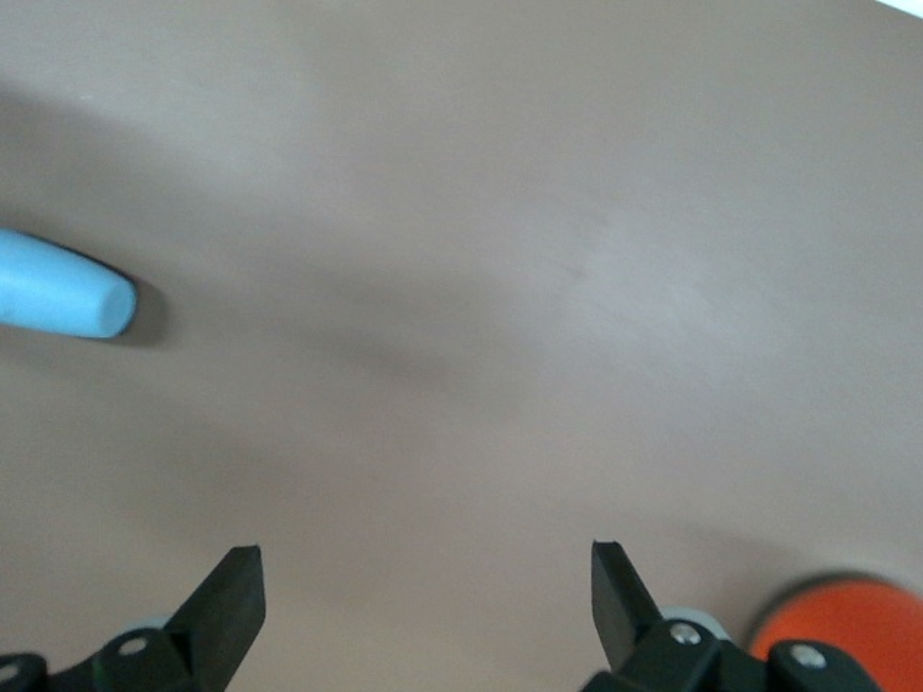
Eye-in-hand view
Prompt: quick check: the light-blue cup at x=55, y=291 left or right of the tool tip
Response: Left

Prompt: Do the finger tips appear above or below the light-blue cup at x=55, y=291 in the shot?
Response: Below

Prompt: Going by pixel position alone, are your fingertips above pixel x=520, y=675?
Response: Yes

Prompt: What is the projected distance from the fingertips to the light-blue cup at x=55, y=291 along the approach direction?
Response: ~0.286 m

